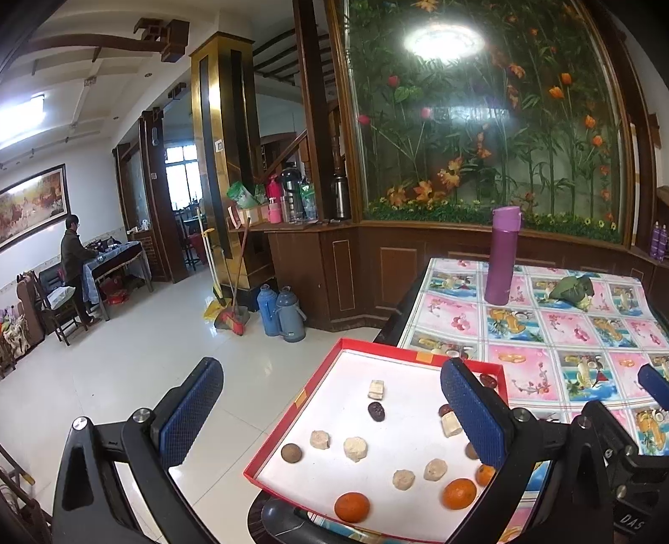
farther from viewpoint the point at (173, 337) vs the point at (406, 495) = The point at (173, 337)
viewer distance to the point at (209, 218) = 2.09 metres
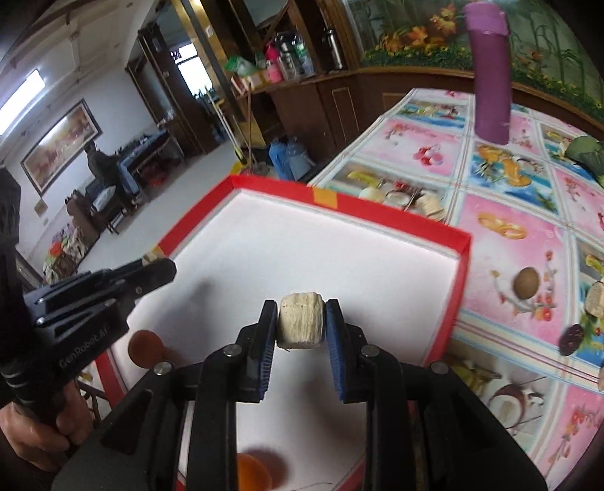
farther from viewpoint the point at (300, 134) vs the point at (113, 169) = The point at (113, 169)
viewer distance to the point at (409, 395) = 0.06 metres
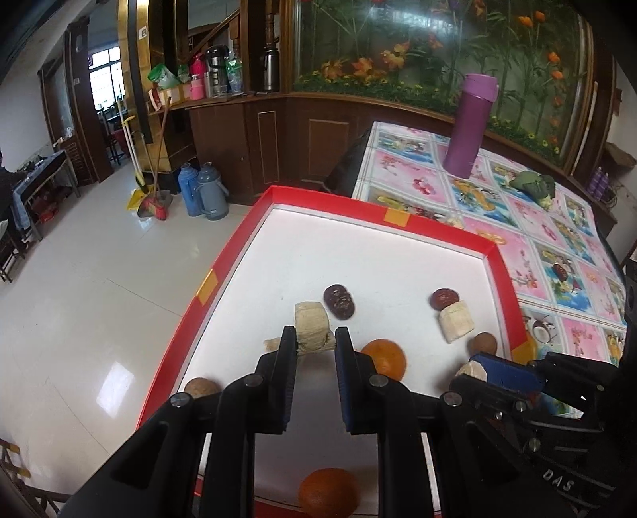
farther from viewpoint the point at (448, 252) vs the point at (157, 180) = The point at (157, 180)
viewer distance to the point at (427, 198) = 0.33 metres
